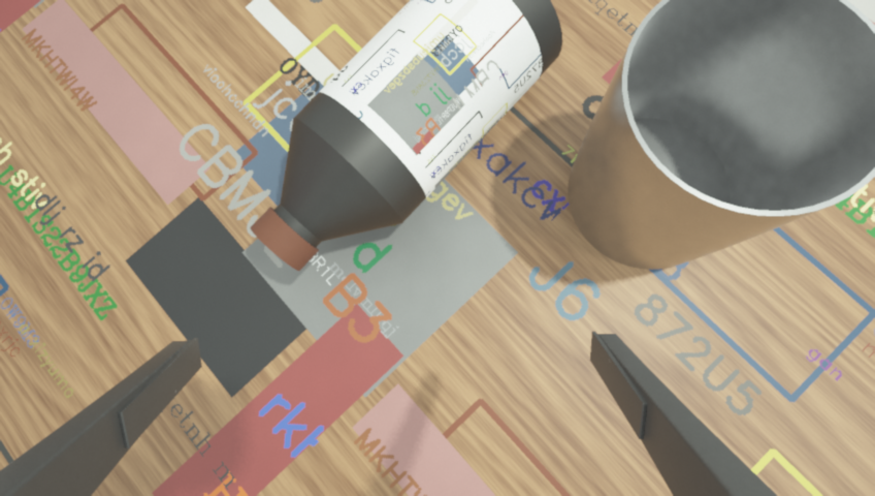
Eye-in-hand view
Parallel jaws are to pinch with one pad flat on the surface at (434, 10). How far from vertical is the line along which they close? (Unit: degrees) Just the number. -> 14
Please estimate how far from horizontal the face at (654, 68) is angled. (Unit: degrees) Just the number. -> 89
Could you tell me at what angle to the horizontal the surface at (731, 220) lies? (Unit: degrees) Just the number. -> 90
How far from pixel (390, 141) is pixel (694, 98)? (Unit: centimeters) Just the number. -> 14.7
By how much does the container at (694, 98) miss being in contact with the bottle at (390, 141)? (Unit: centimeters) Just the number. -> 3.5
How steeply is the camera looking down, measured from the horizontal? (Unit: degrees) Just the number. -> 78
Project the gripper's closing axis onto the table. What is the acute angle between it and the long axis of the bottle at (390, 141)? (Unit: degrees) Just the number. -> 46
